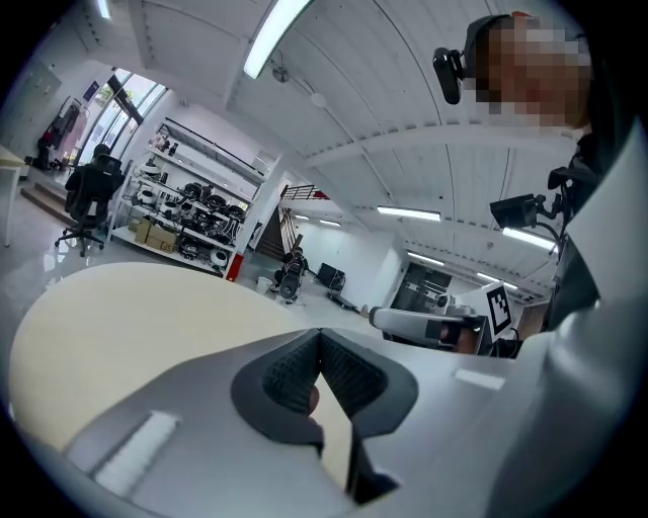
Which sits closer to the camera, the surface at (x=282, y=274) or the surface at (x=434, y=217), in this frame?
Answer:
The surface at (x=434, y=217)
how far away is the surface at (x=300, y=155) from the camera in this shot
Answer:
Approximately 291 cm
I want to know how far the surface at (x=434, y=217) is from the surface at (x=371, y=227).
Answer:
Approximately 299 cm
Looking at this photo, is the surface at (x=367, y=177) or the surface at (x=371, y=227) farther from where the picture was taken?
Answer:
The surface at (x=371, y=227)
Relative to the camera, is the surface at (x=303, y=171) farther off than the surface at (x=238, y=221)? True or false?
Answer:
True
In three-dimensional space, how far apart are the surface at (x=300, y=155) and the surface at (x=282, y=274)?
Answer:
Approximately 257 cm
